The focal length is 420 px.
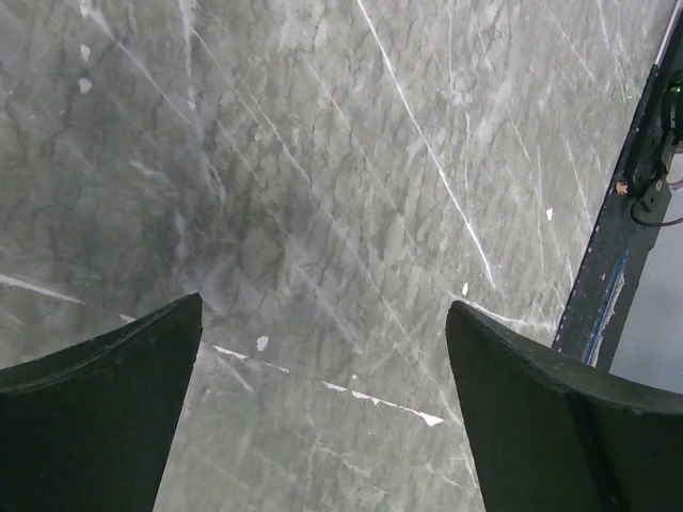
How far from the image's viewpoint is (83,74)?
5.49 inches

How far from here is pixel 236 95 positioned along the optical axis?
0.170m

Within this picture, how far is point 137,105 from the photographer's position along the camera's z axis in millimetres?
150

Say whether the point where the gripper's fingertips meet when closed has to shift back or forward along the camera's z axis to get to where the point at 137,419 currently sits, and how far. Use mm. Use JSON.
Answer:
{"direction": "back", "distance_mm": 47}

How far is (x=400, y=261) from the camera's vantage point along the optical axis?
235 millimetres

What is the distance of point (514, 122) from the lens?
0.914 ft

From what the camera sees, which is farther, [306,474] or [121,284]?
[306,474]

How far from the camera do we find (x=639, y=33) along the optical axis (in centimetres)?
36.4

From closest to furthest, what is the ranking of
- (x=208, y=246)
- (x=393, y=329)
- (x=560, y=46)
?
(x=208, y=246) → (x=393, y=329) → (x=560, y=46)

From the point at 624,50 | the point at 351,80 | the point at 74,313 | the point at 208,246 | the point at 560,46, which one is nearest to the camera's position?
the point at 74,313

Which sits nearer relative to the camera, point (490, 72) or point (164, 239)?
point (164, 239)

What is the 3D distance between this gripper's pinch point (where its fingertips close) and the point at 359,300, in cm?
7.5

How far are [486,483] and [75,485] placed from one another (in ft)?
0.310

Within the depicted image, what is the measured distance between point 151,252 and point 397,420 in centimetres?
17.4

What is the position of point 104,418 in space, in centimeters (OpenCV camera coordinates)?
(-5.1, 3.4, 8.9)

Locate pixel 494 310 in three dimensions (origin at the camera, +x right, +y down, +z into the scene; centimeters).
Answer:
(10.9, 3.7, 29.5)

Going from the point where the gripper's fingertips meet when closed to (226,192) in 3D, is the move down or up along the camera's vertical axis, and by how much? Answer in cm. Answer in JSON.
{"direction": "up", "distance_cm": 4.5}

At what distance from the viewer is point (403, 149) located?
0.740ft

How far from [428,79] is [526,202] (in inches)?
4.92

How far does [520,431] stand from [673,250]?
1.711 ft

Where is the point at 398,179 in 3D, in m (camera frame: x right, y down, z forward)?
(0.032, -0.043, 0.226)

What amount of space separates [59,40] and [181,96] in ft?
0.132

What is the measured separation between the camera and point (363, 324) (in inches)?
8.89

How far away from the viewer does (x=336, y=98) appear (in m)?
0.197

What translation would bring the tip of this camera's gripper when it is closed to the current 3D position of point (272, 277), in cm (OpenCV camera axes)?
(-2.5, -0.9, 4.1)

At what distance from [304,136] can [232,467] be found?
6.16 inches

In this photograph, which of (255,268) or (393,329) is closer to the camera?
(255,268)
